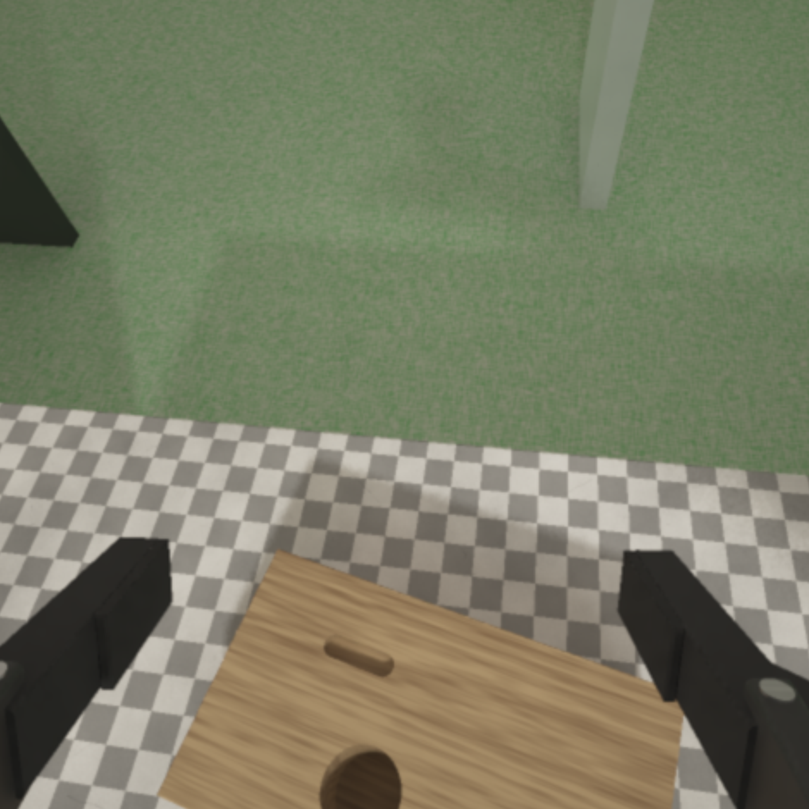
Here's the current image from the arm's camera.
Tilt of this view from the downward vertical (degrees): 32
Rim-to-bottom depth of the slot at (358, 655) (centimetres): 0.6
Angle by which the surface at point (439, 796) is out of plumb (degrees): 90
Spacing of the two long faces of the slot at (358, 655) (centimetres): 0.8
